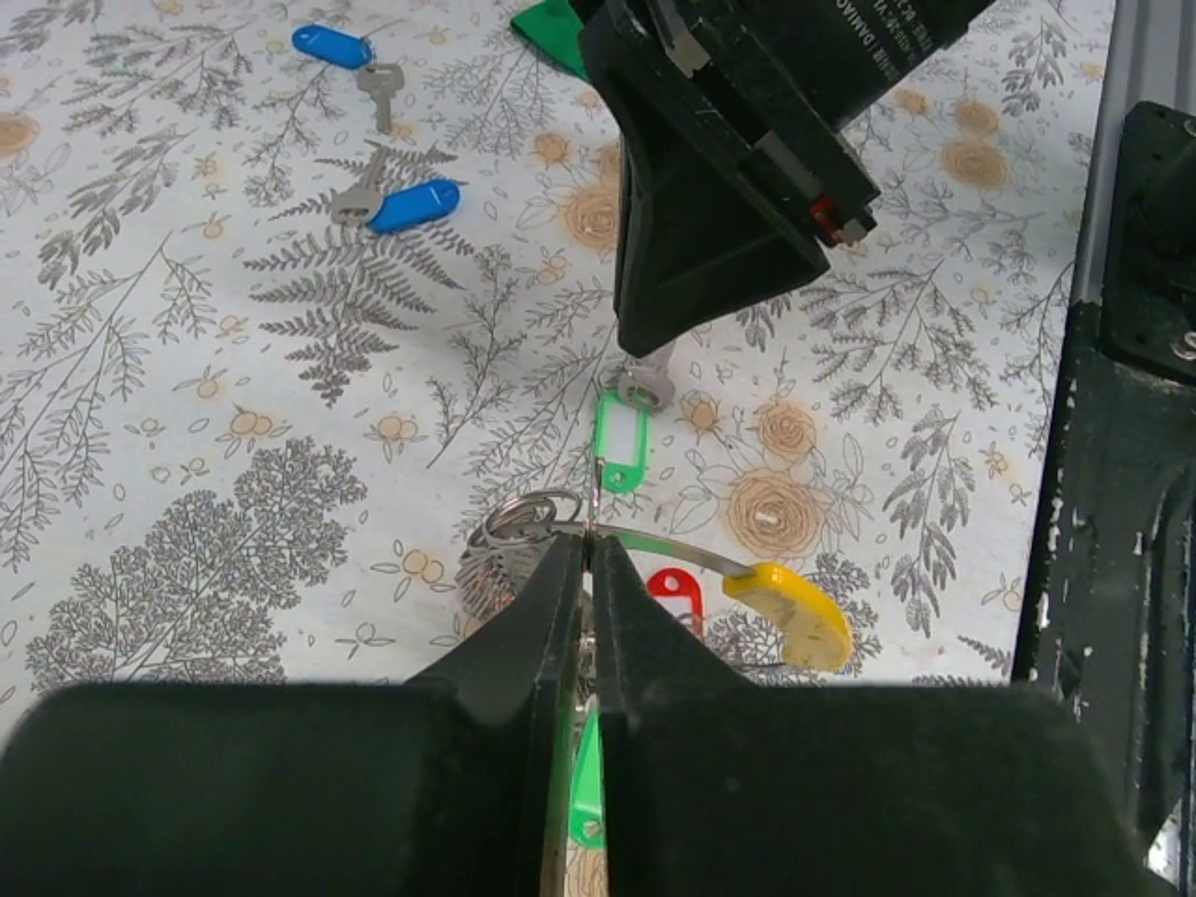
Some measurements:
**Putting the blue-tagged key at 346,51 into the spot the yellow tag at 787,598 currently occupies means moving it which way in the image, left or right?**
right

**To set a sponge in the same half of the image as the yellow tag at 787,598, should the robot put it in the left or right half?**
right

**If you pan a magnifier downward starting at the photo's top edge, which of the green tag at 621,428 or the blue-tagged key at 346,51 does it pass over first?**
the blue-tagged key

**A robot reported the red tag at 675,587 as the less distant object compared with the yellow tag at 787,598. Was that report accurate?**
no

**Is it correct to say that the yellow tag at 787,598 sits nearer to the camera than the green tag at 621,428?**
yes

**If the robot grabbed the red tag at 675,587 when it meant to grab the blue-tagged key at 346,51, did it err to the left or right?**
right

